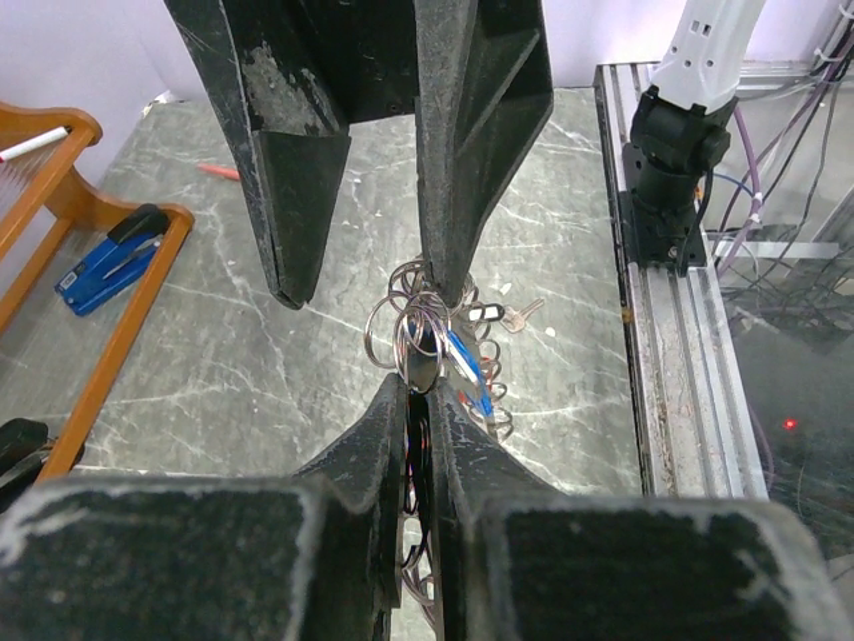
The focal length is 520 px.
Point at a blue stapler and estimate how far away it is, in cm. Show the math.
Location: (108, 261)
Edges: (70, 306), (166, 216)
Size in the image = √((166 − 70)² + (306 − 216)²) = 132 px
True size ≈ 15.0 cm
Distance = focal length × true size ÷ size in the image = 520 × 15.0 ÷ 132 = 59.1 cm
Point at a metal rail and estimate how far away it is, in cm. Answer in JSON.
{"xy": [665, 301], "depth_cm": 53.9}
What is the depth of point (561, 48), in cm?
76.5
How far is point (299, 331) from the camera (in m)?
0.56
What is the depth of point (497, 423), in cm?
47.1
